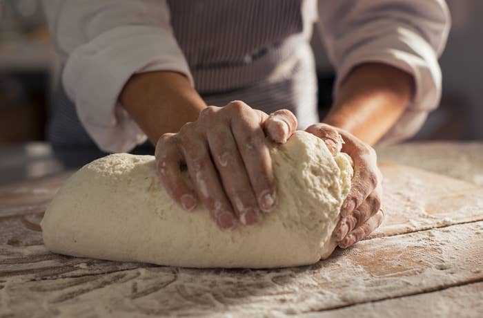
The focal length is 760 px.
The longest visible dimension of the dough at pixel (195,239) is 10.2 in.
From where the picture was taken, the dough at pixel (195,239) is about 26.2 in away.
